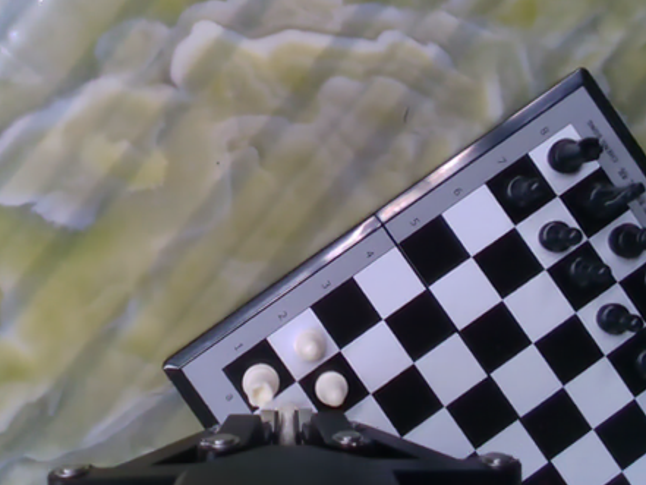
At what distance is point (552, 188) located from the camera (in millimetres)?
286

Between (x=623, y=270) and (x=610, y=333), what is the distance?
1.08 inches

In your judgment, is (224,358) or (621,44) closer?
(224,358)

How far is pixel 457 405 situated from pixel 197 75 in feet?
0.596

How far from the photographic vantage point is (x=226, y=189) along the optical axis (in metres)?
0.291

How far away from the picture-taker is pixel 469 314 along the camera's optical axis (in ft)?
0.931

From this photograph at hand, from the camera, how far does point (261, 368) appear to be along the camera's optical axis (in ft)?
0.899

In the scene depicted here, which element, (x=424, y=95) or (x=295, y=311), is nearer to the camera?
(x=295, y=311)

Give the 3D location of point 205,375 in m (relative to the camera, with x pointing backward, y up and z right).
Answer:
(-0.274, -0.055, -0.049)

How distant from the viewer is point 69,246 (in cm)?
28.6

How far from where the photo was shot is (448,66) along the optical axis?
0.980 feet

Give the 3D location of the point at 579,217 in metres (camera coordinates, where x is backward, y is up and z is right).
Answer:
(-0.286, 0.011, 0.109)

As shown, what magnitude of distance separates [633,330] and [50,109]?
26.5cm

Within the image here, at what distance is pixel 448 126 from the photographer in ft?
0.981

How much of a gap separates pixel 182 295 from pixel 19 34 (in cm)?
13.3

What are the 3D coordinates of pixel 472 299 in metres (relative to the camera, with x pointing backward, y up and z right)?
(-0.284, -0.024, 0.063)

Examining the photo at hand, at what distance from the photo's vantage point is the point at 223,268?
0.291 m

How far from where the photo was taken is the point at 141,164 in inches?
11.35

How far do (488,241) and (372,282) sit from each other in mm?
52

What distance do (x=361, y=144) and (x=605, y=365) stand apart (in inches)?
5.57

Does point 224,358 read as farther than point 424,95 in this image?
No
